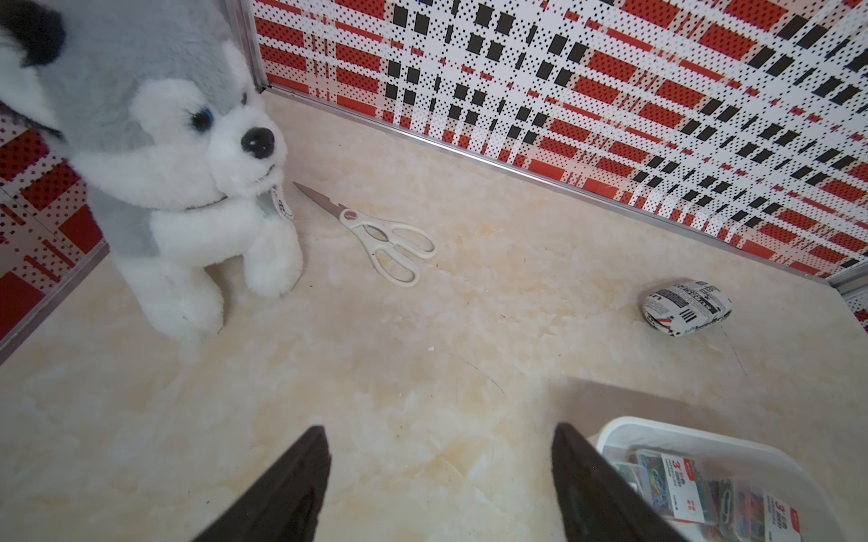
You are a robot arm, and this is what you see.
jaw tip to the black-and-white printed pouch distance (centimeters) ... 44.9
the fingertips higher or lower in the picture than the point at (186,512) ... higher
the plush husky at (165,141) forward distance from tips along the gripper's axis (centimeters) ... 10.7
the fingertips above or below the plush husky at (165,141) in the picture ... below
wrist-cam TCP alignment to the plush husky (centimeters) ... 14.2 left, 7.1 up
